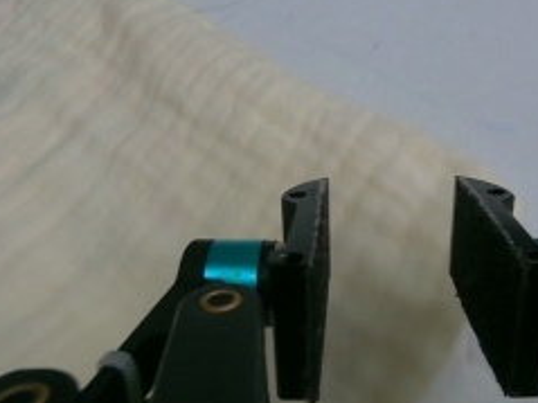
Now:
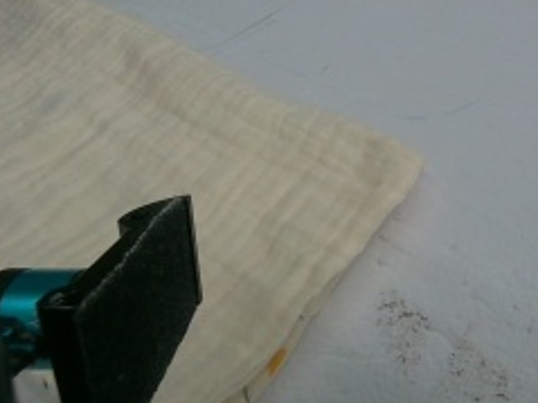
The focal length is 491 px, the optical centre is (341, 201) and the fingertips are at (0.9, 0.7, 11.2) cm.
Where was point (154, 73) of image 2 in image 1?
[138, 40]
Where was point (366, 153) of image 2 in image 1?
[443, 179]
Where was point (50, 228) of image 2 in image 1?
out of view
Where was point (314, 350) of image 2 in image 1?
out of view
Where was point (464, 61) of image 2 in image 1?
out of view
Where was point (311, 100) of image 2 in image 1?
[360, 92]
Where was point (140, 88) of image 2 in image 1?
[122, 64]
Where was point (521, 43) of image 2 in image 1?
out of view
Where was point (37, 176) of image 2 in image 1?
out of view
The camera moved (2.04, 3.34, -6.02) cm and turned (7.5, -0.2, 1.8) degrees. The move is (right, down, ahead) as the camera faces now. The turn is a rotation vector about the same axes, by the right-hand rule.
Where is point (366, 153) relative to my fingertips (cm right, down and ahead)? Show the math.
Same point in image 1: (443, 179)
Lens distortion: small
Corrected for the turn = (443, 179) rotated by (-7.5, 0.2, -1.8) degrees = (445, 240)
Parallax in y = 240 − 153 = 87 px
Pixels from centre = 240 − 201 = 39 px
Depth = (focal length × move down − pixels from centre × move ahead) / parallax = (491 × 3.34 − 39 × (-6.02)) / 87 = (1639.94 − (-234.78)) / 87 = 1874.72 / 87 = 21.5 cm
Right of the camera = (x − centre x) × depth / focal length = (366 − 341) × 21.5 / 491 = 1.1 cm
Down from the camera = (y − centre y) × depth / focal length = (153 − 201) × 21.5 / 491 = -2.1 cm
From the fingertips = (right, down, depth) − fingertips = (1.1, -2.1, 21.5) − (0.9, 0.7, 11.2) = (0.2, -2.8, 10.3) cm
If I closed now, would that point be between the fingertips? no
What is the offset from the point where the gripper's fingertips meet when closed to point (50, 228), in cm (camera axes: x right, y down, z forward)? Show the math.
Same point in image 1: out of view, so can't triangulate
Estimated depth ≈ 18.5 cm
Right of the camera = (x − centre x) × depth / focal length = (50 − 341) × 18.5 / 491 = -11.0 cm
Down from the camera = (y − centre y) × depth / focal length = (228 − 201) × 18.5 / 491 = 1.0 cm
From the fingertips = (right, down, depth) − fingertips = (-11.0, 1.0, 18.5) − (0.9, 0.7, 11.2) = (-11.9, 0.3, 7.3) cm
If I closed now, would that point be between the fingertips? no
